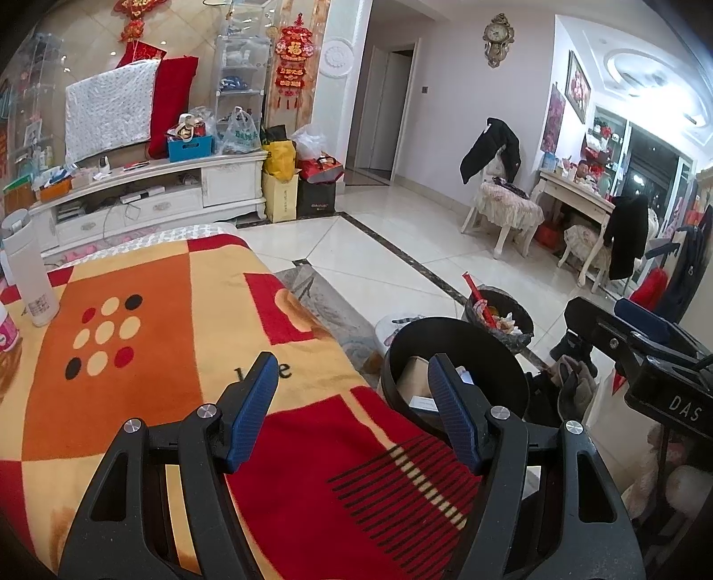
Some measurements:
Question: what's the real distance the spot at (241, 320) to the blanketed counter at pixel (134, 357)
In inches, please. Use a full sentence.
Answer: In the real scene, the spot at (241, 320) and the blanketed counter at pixel (134, 357) are separated by 5.5 in, point to point.

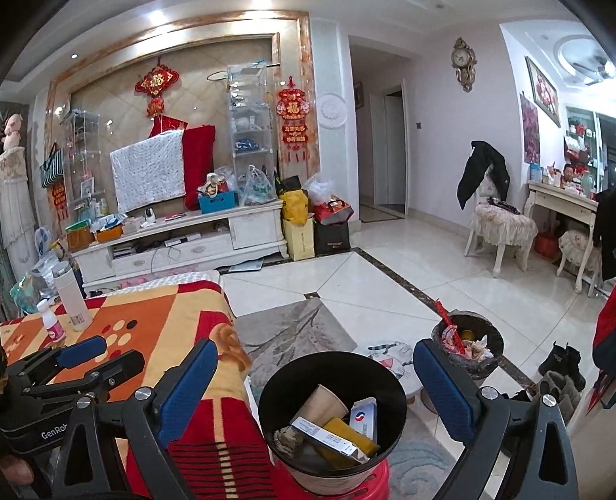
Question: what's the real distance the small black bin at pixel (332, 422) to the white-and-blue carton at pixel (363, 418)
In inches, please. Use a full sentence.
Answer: In the real scene, the small black bin at pixel (332, 422) and the white-and-blue carton at pixel (363, 418) are separated by 2.0 in, point to point.

